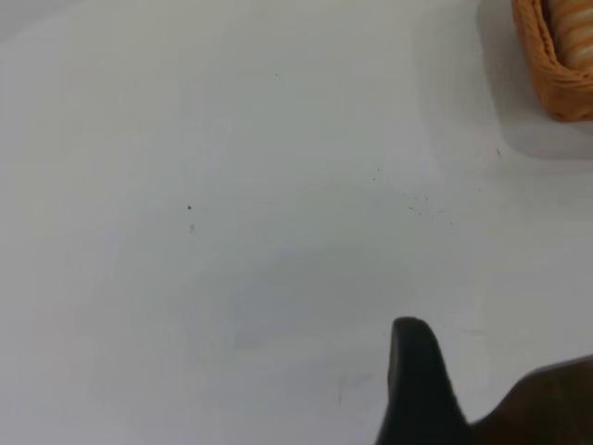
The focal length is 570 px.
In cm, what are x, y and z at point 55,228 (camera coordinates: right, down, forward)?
(-22.0, -0.1, 50.8)

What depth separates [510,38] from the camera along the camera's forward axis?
0.546 metres

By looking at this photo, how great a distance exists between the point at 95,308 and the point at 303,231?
182 millimetres

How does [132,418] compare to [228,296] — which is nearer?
[132,418]

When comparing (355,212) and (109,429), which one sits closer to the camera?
(109,429)

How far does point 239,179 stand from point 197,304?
121 mm

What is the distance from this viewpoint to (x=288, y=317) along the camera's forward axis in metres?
0.446

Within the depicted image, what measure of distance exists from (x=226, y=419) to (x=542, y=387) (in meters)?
0.228

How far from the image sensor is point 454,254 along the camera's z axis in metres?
0.454

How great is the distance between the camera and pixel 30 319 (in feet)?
1.550

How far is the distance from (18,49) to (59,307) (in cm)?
31.2

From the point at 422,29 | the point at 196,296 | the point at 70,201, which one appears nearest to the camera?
the point at 196,296

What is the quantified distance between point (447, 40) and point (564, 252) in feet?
0.779

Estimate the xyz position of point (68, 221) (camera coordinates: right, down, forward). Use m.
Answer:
(-0.209, -0.007, 0.510)

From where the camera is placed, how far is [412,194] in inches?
19.03

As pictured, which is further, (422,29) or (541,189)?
(422,29)

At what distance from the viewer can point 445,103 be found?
1.711 feet

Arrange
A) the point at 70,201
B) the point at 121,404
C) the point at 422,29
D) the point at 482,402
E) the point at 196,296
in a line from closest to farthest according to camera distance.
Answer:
the point at 482,402
the point at 121,404
the point at 196,296
the point at 70,201
the point at 422,29

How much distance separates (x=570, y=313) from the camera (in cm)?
42.4

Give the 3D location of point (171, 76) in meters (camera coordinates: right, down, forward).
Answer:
(-0.132, -0.154, 0.573)

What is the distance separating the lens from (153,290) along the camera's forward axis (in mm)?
470

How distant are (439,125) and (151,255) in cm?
27.8

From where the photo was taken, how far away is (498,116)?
0.509 metres
